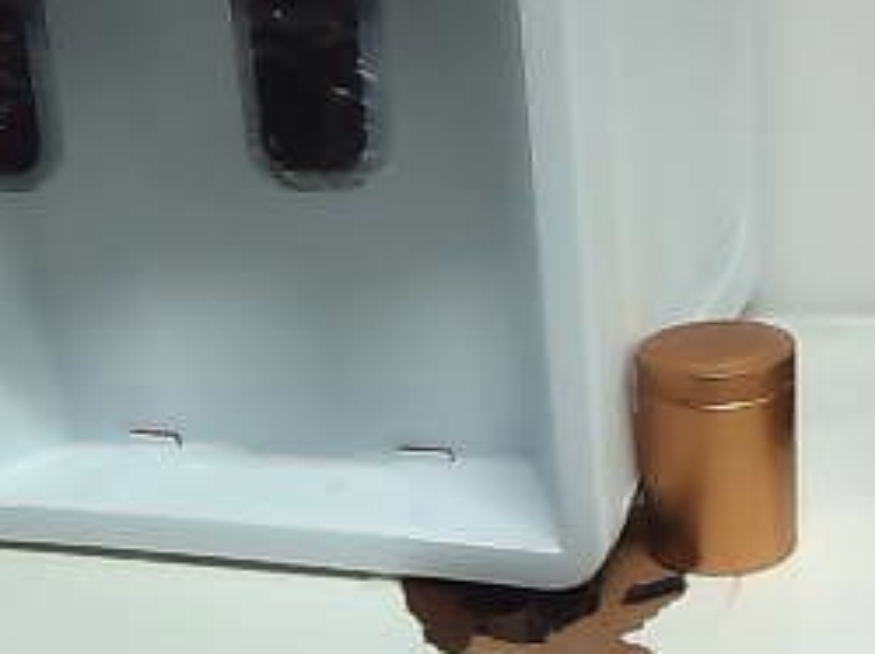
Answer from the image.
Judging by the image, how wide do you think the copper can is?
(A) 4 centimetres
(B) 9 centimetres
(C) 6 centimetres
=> A
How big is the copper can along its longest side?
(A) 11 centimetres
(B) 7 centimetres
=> B
